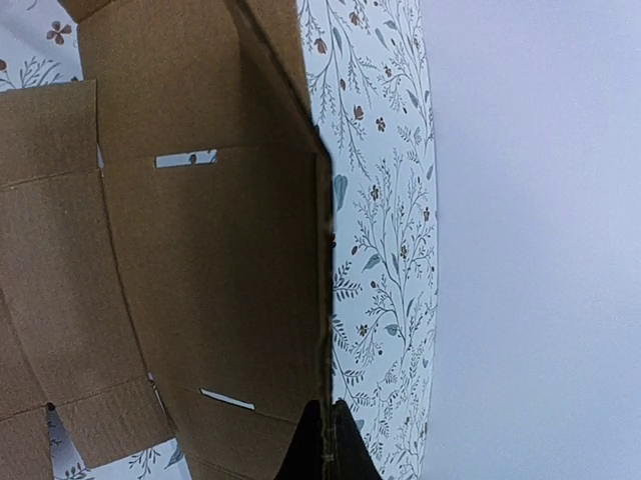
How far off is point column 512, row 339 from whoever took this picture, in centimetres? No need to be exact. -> 41 centimetres
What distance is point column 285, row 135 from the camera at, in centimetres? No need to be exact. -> 11 centimetres
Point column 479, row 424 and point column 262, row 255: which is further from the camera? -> point column 479, row 424
